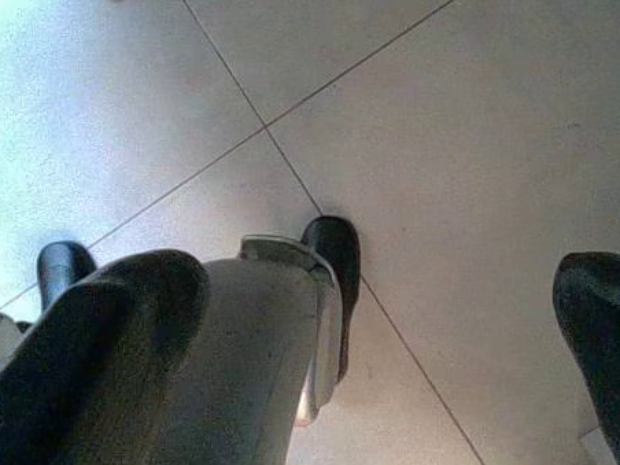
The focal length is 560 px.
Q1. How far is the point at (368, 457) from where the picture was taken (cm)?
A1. 64.6 centimetres

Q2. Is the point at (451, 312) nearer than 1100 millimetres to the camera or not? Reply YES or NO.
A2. YES

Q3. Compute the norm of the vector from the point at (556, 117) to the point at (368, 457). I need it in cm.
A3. 44.0 centimetres

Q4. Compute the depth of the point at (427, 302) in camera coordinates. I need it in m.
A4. 0.619 metres

